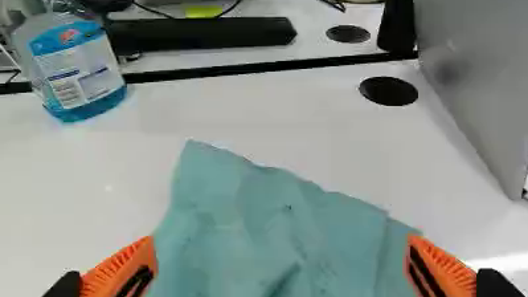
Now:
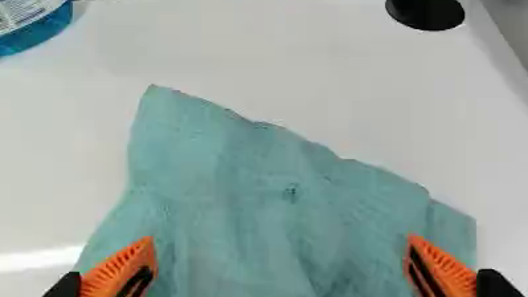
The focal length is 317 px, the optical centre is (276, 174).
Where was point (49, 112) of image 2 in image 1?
[108, 160]
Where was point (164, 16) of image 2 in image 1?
[194, 95]
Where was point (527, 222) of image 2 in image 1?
[463, 235]
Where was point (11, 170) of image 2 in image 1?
[80, 200]
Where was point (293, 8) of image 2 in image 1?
[290, 90]
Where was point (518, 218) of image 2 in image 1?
[456, 232]
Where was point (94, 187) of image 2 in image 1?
[143, 212]
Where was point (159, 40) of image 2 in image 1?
[190, 112]
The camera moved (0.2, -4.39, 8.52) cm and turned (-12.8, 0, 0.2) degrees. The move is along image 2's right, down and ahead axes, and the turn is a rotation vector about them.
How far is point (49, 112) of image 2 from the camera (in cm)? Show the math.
Match in image 1: (108, 160)
Lens distortion: small
Corrected for the turn = (108, 160) rotated by (12.8, 0, -0.2) degrees = (102, 88)
Disparity in x = 102 - 49 = 53 px
Pixels from centre = 102 - 276 = -174 px
Depth = (focal length * move right - pixels from centre * move ahead) / disparity = (317 * 0.2 - (-174) * 8.52) / 53 = (63.4 - (-1482.48)) / 53 = 1545.88 / 53 = 29.2 cm
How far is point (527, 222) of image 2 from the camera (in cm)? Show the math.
Match in image 1: (463, 235)
Lens distortion: small
Corrected for the turn = (463, 235) rotated by (12.8, 0, -0.2) degrees = (460, 163)
Disparity in x = 460 - 527 = -67 px
Pixels from centre = 460 - 276 = 184 px
Depth = (focal length * move right - pixels from centre * move ahead) / disparity = (317 * 0.2 - 184 * 8.52) / (-67) = (63.4 - 1567.68) / (-67) = -1504.28 / (-67) = 22.5 cm
